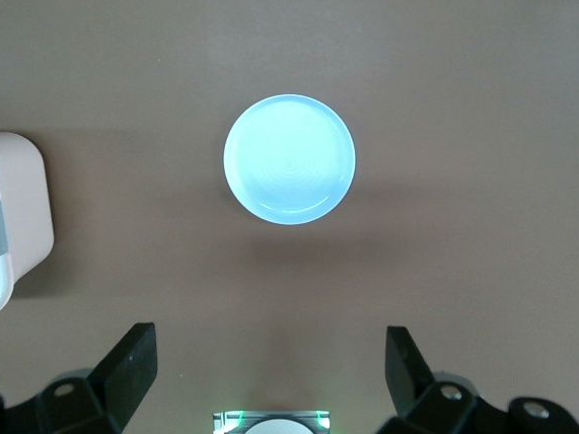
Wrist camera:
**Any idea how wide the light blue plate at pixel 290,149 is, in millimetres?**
183

